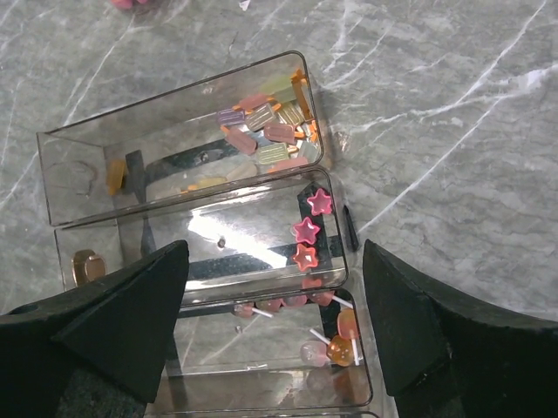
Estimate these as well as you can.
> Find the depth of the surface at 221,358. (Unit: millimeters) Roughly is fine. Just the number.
311
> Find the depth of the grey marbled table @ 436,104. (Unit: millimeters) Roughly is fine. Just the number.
257
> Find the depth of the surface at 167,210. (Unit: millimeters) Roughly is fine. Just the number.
323
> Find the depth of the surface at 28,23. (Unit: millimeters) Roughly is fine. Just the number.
366
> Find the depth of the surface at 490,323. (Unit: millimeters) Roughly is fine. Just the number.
62
